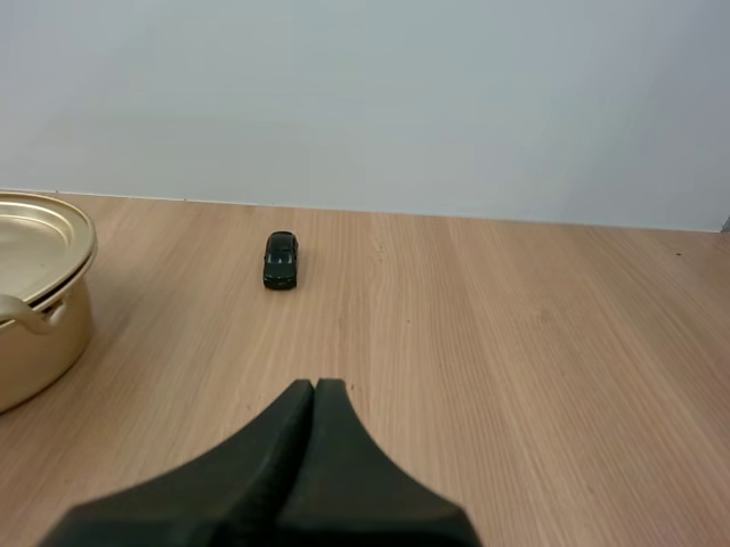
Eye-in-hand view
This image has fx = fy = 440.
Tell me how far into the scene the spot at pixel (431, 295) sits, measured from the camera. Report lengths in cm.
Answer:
It's 37.2 cm away.
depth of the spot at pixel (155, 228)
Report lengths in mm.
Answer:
Maybe 429 mm.
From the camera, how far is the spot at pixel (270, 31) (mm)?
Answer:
Roughly 385 mm from the viewpoint.
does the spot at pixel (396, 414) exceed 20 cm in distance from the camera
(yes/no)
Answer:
Yes.
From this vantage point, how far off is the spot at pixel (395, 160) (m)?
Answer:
Looks like 0.456 m.
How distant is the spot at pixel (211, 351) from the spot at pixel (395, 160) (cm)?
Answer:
They're about 26.7 cm apart.
